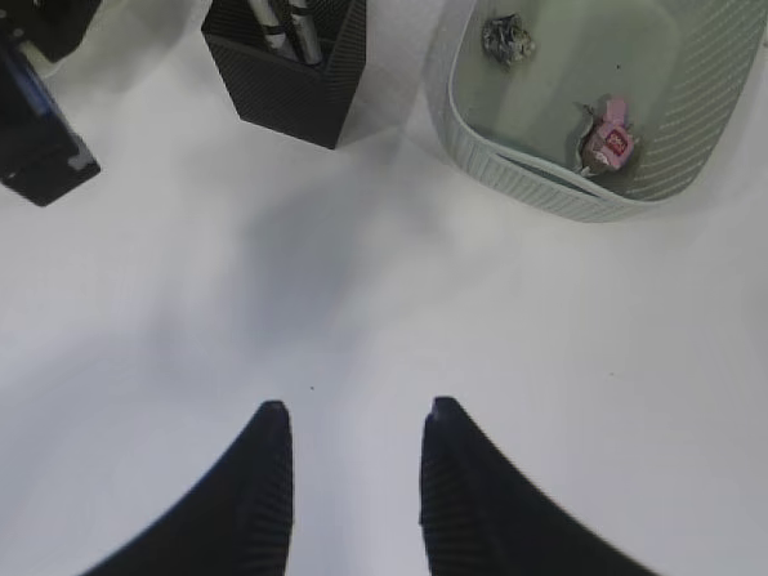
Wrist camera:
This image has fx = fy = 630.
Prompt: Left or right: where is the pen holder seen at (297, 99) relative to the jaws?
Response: I'm going with left.

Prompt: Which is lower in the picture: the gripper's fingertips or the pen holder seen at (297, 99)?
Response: In the picture, the gripper's fingertips appear lower than the pen holder seen at (297, 99).

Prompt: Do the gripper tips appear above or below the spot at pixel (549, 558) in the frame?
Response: The gripper tips appear above the spot at pixel (549, 558) in the frame.

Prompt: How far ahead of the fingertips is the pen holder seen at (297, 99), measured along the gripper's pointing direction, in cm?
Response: Something like 29.5 centimetres.

